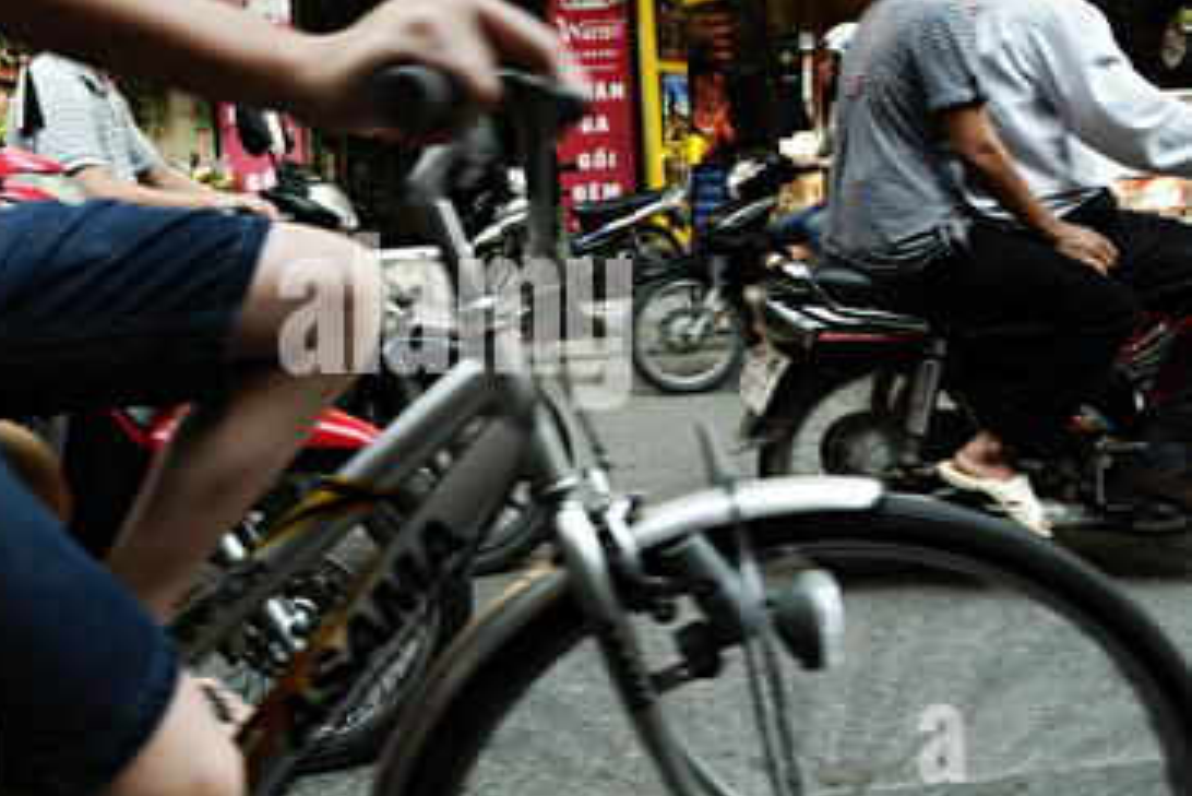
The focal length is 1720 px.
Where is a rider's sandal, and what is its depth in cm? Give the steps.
Location: (1003, 496)
Edge pixels: (941, 463), (1052, 529)
Span in the image = sqrt((1052 - 941)^2 + (529 - 463)^2) = 129 px
Actual span: about 26.7 cm
Distance from the camera = focal length * actual span / span in the image = 1720 * 26.7 / 129 = 356.0 cm
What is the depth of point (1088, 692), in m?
2.21
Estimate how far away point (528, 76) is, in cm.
202.7
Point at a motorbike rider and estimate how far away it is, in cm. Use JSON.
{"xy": [938, 158], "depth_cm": 359.6}
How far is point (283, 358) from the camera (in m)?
2.17
